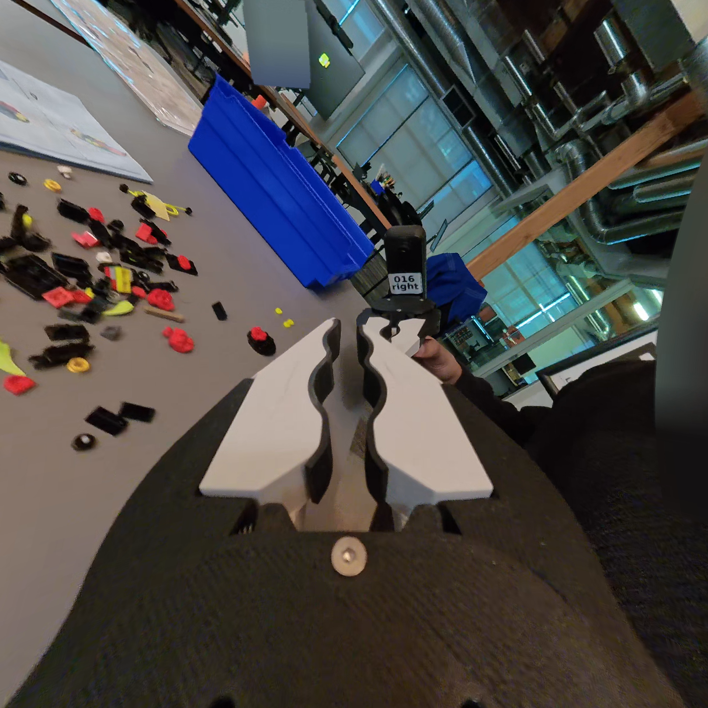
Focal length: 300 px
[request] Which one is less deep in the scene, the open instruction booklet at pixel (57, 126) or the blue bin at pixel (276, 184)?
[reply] the open instruction booklet
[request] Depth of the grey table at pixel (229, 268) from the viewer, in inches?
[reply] about 13 in
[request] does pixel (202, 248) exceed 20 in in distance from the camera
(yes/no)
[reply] no
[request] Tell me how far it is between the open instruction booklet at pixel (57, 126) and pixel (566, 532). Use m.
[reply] about 0.41 m
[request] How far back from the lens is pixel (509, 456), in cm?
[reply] about 7 cm
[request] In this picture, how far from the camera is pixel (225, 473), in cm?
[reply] about 7 cm
